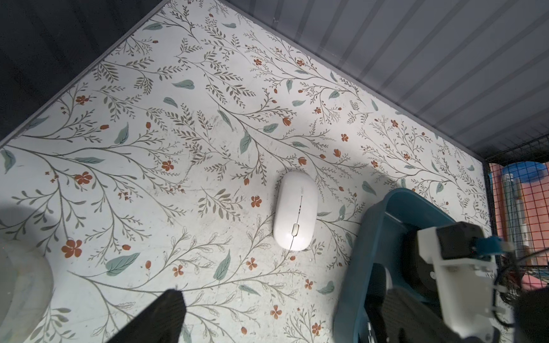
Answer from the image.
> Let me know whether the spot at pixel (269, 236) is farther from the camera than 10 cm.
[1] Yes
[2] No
[1]
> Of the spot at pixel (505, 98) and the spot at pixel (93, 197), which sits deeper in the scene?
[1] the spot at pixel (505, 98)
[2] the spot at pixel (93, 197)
[1]
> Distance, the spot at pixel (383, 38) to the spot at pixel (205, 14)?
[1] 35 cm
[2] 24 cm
[1]
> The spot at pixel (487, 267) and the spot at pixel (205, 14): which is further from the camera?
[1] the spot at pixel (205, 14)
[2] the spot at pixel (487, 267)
[1]
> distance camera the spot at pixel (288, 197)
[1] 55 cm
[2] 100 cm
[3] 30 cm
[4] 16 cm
[3]
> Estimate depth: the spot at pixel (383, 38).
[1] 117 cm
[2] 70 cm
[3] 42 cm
[3]
